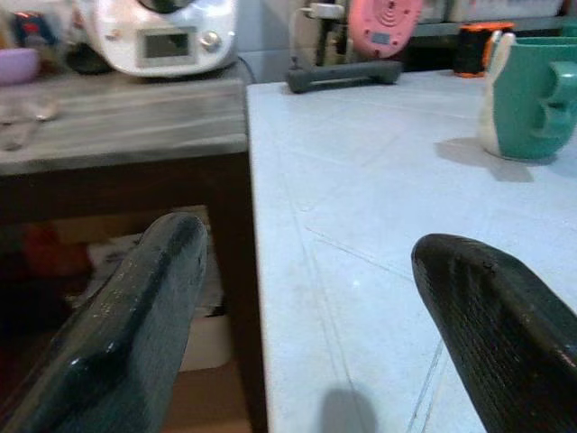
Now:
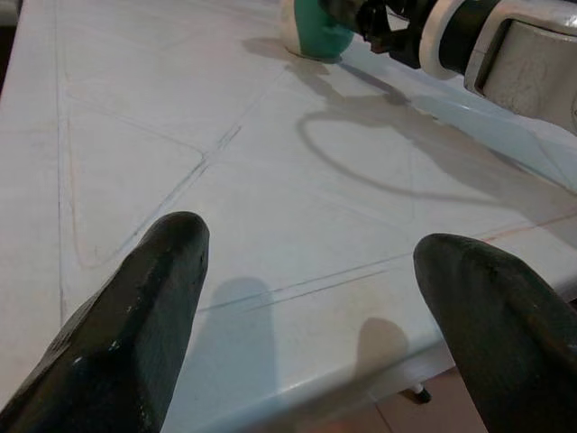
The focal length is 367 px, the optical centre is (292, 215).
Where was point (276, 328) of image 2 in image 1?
out of view
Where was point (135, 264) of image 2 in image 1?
on the gripper
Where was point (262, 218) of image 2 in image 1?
hidden
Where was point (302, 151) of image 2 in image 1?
hidden
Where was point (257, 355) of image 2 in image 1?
out of view
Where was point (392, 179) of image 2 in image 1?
out of view
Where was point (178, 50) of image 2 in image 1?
[380, 166]
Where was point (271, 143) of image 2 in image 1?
hidden
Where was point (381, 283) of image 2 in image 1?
out of view
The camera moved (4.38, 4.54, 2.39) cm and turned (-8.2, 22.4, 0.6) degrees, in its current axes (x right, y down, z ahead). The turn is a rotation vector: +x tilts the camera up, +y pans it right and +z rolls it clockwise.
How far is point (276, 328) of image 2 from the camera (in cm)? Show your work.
In image 1: out of view, so can't triangulate
Depth by eye ≈ 12.0 cm
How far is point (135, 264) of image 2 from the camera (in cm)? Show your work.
In image 1: it moves with the camera, so can't triangulate
Depth by eye ≈ 7.1 cm
